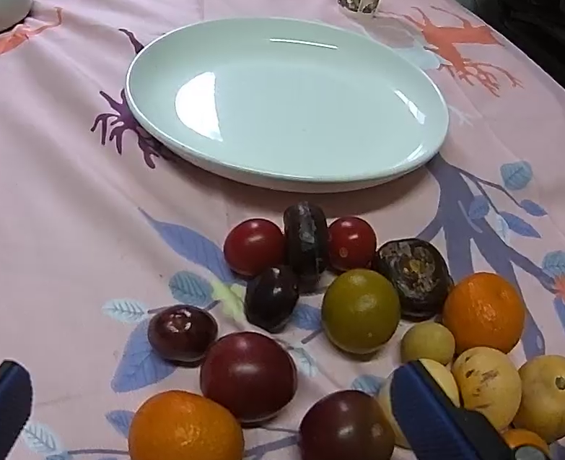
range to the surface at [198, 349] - 7 in
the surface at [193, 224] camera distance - 10 in
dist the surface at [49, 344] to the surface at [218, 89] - 10 in
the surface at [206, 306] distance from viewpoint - 9 in
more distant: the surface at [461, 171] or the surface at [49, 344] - the surface at [461, 171]
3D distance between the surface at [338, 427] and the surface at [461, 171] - 9 in
